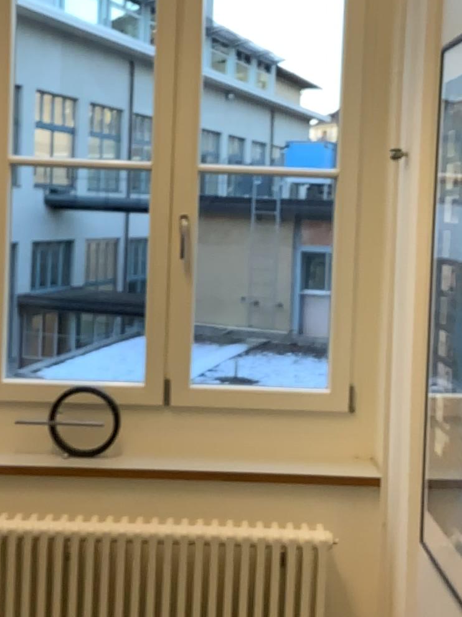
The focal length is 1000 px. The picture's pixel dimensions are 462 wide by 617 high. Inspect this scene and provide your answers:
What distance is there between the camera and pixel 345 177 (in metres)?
3.31

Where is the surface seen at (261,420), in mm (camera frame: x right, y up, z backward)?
(102, -369, -3358)

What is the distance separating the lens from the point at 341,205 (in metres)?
3.32

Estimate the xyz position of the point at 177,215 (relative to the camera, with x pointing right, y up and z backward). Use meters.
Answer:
(-0.17, 0.30, -3.22)

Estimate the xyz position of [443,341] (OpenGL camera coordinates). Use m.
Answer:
(0.51, -0.08, -2.42)

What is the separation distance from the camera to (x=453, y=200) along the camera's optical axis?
237cm

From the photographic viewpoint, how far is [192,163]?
3228 mm

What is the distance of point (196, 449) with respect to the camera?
10.8ft

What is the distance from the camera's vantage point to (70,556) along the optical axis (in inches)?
120

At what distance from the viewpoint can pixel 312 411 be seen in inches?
133

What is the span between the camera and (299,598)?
3.09 metres

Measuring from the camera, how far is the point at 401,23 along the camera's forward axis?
2976 millimetres
